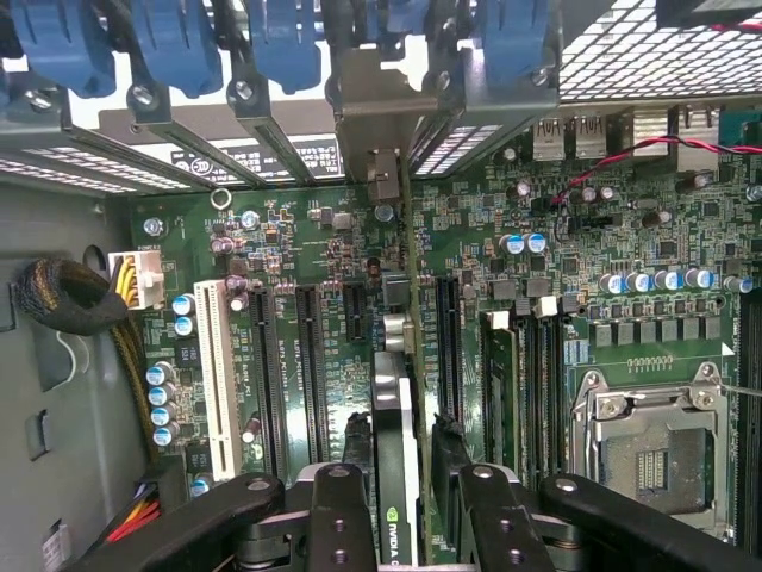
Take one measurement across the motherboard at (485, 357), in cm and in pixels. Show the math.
Actual span ≈ 27.3 cm
Edge pixels: (147, 381), (741, 339)
Span in pixels = √((741 − 147)² + (381 − 339)²) = 595 px
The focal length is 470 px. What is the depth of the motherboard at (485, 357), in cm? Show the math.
Depth = focal length × actual span ÷ span in pixels = 470 × 27.3 ÷ 595 = 21.6 cm
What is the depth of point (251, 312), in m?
0.20
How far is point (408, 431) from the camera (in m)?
0.14
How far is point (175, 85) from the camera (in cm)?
8.7
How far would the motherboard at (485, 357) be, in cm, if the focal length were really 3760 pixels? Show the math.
Depth = focal length × actual span ÷ span in pixels = 3760 × 27.3 ÷ 595 = 172.5 cm
